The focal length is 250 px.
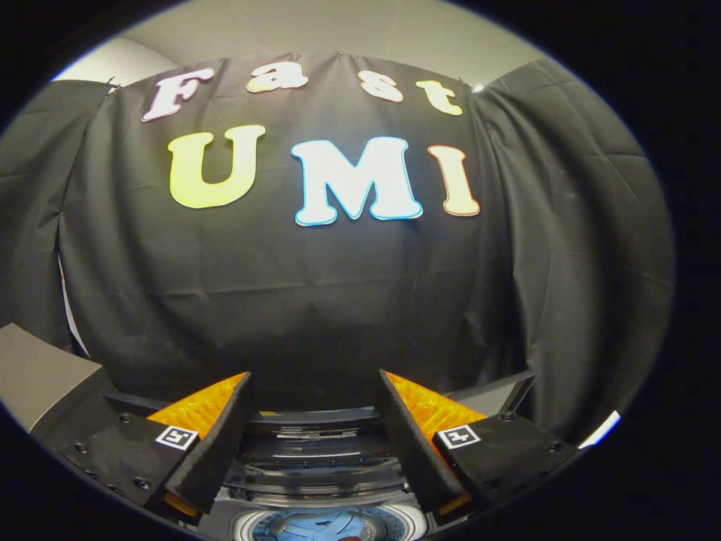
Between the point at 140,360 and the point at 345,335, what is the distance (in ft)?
2.35

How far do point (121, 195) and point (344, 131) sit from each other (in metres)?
0.76

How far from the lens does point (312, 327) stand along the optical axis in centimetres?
65.7

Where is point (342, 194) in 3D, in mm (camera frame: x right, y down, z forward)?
(-43, -242, 651)

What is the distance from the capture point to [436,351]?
771 mm

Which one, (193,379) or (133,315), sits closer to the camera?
(133,315)

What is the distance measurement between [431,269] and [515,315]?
341 millimetres

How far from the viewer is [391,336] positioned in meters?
0.71

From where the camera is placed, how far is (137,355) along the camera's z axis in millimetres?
518

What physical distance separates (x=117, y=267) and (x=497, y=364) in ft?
4.47

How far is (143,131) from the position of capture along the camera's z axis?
45.4cm

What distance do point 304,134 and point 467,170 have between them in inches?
22.12

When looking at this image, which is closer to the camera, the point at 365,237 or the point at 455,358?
the point at 365,237

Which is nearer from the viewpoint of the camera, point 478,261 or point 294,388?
point 294,388

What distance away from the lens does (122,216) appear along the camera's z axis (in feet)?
1.56

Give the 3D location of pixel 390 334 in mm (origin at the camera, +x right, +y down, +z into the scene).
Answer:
(93, 218, 713)

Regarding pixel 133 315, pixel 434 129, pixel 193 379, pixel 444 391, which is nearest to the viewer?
pixel 133 315

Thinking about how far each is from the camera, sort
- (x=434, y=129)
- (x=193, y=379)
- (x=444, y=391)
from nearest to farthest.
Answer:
(x=193, y=379), (x=434, y=129), (x=444, y=391)

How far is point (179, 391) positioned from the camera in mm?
572

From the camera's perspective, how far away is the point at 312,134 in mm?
629

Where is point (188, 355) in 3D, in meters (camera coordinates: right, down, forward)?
(-0.525, 0.302, 0.582)

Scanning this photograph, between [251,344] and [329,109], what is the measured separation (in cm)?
88.1

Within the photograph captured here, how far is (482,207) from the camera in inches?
30.12
